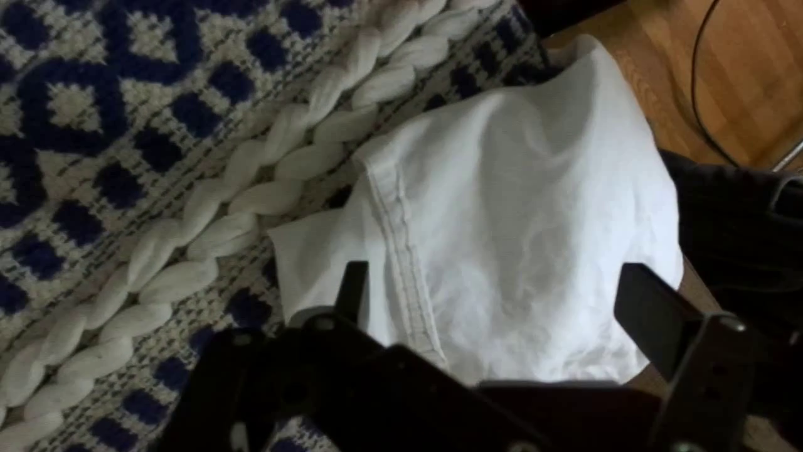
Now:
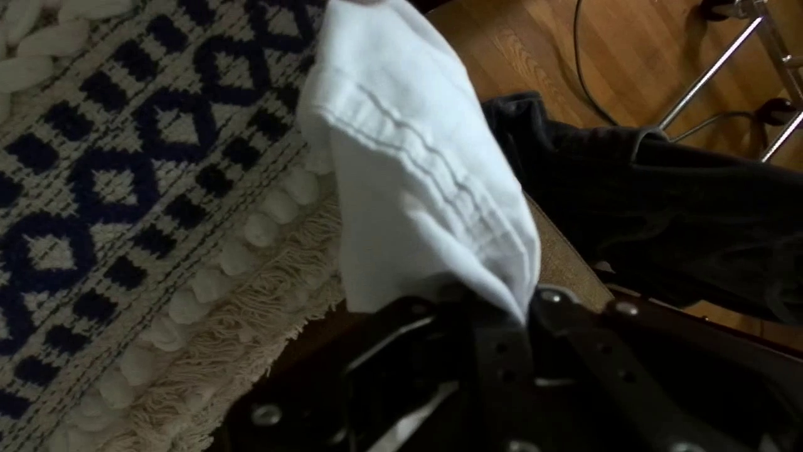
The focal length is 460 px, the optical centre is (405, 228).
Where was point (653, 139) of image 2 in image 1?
[794, 186]
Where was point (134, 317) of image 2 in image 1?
hidden
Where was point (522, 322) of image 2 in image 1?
on the gripper
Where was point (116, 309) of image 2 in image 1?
hidden
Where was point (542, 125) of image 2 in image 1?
hidden
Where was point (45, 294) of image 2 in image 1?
hidden
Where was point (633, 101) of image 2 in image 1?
[747, 131]
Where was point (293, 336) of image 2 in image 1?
hidden
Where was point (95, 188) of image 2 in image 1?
hidden
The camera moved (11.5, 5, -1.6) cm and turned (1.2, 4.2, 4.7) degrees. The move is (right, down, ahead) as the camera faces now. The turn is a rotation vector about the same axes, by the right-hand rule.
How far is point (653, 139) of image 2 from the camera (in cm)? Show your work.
In image 1: (794, 186)
Lens distortion: small
With the camera's turn undone = (794, 186) rotated by (-1.2, -4.2, -4.7) degrees = (735, 169)
Parallax in x = 735 - 653 = 82 px
Pixels from centre = 735 - 405 = 330 px
Depth = (focal length · move right - pixels from centre · move ahead) / parallax = (460 · 11.5 - 330 · (-1.6)) / 82 = (5290 - (-528)) / 82 = 5818 / 82 = 71.0 cm
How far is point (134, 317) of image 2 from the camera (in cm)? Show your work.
In image 1: hidden, so can't triangulate
Depth by eye ≈ 24.7 cm
